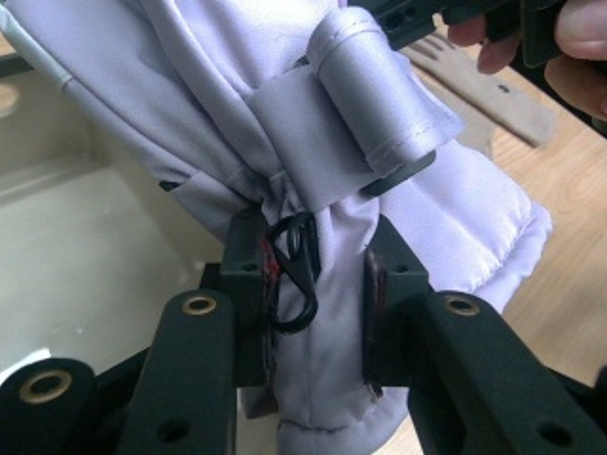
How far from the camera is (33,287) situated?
0.793 ft

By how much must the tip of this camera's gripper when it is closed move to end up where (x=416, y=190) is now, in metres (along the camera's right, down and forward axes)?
(0.035, -0.019, 0.016)

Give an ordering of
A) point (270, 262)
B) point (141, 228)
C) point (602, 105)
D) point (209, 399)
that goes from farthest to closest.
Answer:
point (141, 228) > point (602, 105) > point (270, 262) > point (209, 399)

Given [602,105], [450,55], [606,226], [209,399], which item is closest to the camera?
[209,399]

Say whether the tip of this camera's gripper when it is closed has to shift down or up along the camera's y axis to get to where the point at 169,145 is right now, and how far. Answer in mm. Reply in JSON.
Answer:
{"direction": "up", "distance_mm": 28}

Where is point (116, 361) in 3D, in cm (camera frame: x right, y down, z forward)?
(-11.1, 7.9, 23.5)

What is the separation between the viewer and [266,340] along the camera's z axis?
3.31 inches

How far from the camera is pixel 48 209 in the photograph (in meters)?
0.27

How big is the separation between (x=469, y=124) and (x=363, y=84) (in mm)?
450

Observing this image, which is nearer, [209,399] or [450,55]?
[209,399]

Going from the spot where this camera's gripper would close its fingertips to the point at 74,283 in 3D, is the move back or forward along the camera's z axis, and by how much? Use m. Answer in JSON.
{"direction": "forward", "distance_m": 0.137}

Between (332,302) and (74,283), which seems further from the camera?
(74,283)

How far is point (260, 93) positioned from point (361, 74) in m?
0.02

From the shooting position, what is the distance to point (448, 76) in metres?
0.52

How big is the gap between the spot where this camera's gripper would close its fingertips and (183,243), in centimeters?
19.6

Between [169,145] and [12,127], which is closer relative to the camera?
[169,145]

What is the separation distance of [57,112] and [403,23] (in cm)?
23.8

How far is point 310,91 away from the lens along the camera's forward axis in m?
0.09

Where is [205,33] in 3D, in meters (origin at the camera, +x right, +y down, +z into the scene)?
(-0.023, -0.045, 0.094)

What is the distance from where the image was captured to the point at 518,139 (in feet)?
1.64

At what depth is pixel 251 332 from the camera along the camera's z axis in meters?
0.08

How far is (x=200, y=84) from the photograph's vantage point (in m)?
0.09

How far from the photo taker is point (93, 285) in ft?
0.84

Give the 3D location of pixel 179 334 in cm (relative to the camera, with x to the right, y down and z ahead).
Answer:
(-1.9, 1.7, 6.3)

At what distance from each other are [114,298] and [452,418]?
0.777ft

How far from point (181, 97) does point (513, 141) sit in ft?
1.59
